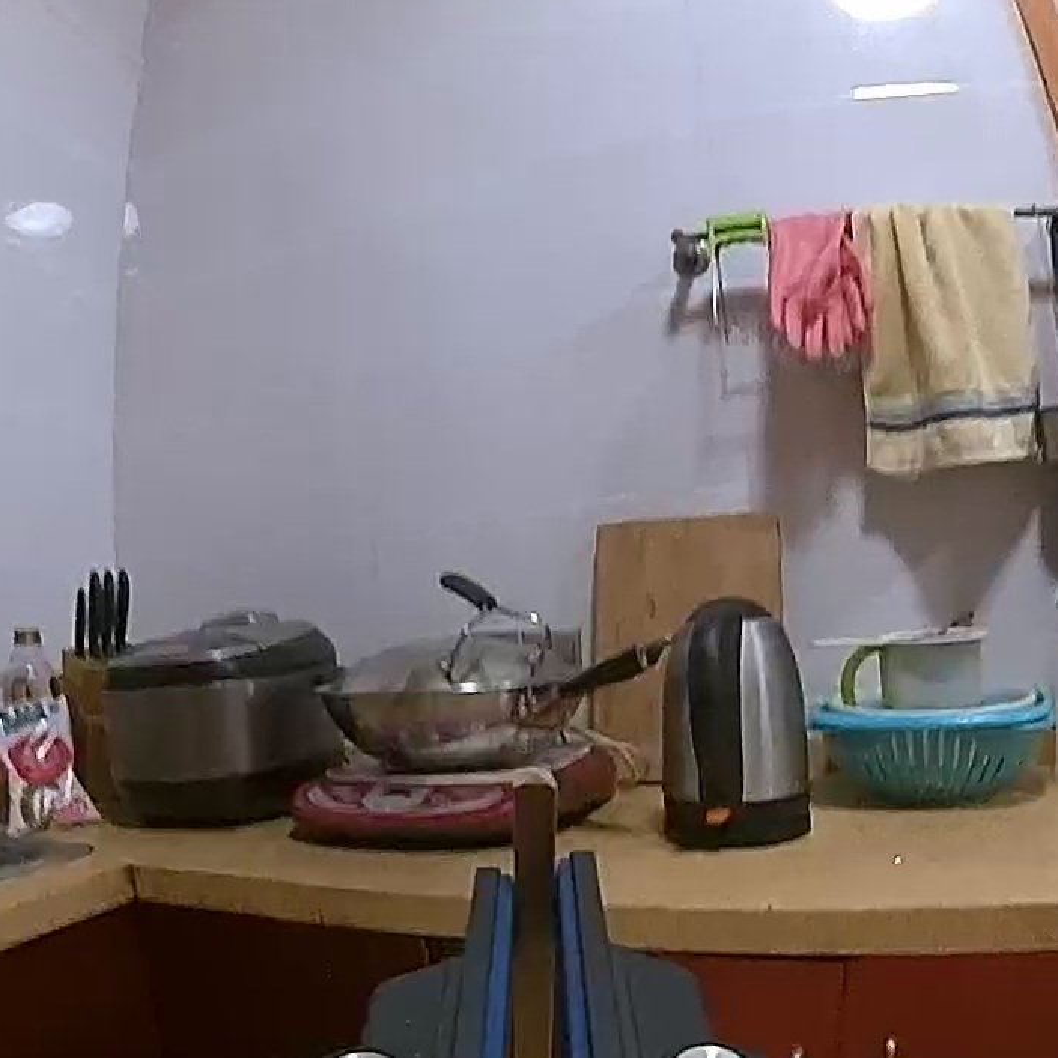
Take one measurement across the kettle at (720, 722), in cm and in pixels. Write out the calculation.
Actual size ≈ 14.0 cm
Edges: (663, 724), (805, 720)
Apparent size = sqrt((805 - 663)^2 + (724 - 720)^2) = 142 px
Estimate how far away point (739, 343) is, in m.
1.213
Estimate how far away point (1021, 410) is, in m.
1.018
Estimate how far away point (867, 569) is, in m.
1.175
